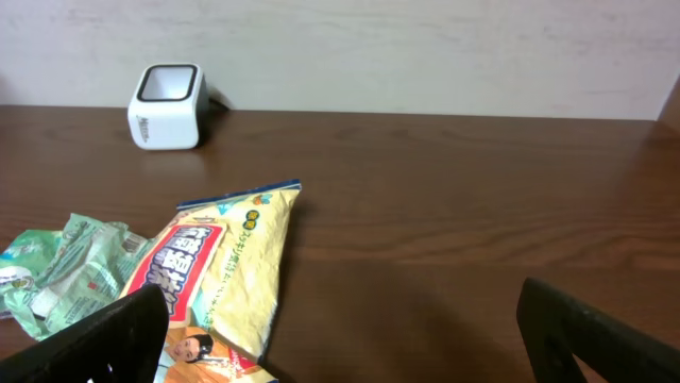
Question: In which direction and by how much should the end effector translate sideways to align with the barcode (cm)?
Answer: 17.6cm to the left

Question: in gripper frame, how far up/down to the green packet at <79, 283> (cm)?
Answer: 8.7cm down

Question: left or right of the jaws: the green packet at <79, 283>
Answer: Left

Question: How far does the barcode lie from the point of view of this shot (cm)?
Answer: 29.4cm

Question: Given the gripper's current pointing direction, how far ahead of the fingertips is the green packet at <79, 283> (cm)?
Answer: 11.7cm

